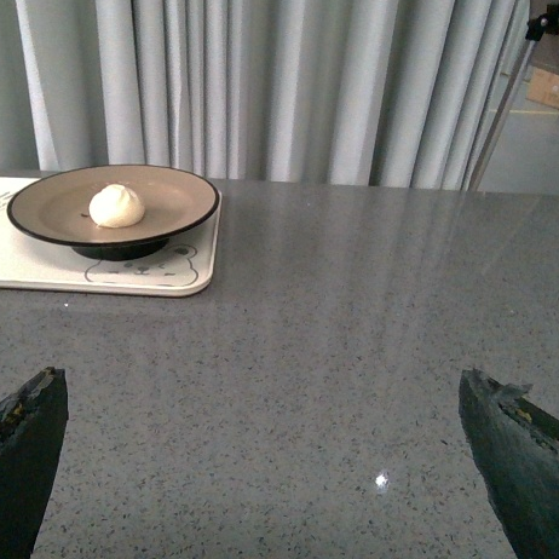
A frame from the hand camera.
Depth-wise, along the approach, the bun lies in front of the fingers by 39.3 cm.
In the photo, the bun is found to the left of the gripper.
